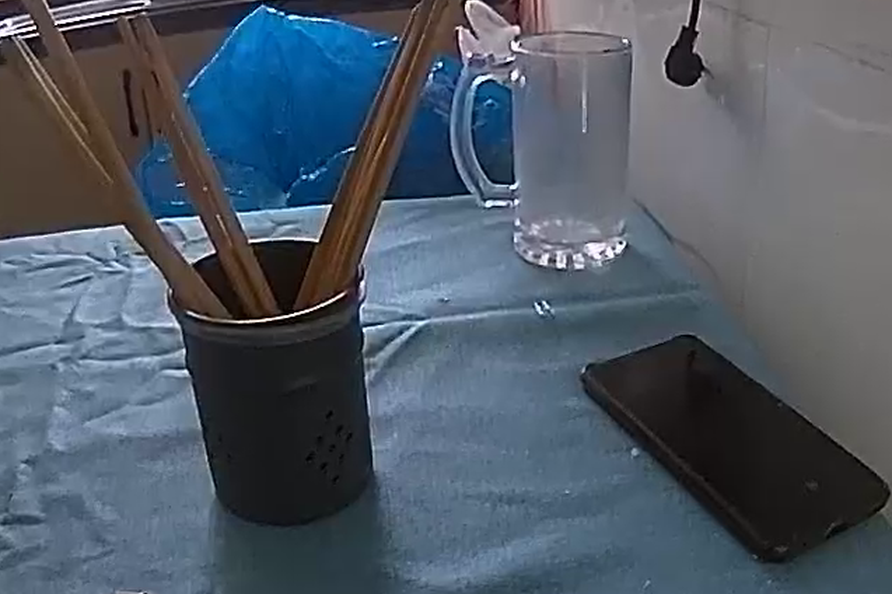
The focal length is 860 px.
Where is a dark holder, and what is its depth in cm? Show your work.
Position in the image: (280, 398)
Endpoints: (195, 394), (363, 382)
Size in the image = sqrt((363 - 195)**2 + (394 - 382)**2) = 168 px
Physical size ~ 6.9 cm
Depth = focal length * physical size / size in the image = 860 * 6.9 / 168 = 35.3 cm
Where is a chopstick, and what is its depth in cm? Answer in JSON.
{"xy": [195, 164], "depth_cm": 35.3}
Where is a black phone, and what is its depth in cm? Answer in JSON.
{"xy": [740, 450], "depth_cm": 39.1}
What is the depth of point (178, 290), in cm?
33.0
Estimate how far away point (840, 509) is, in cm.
35.2
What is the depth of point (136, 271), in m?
0.582
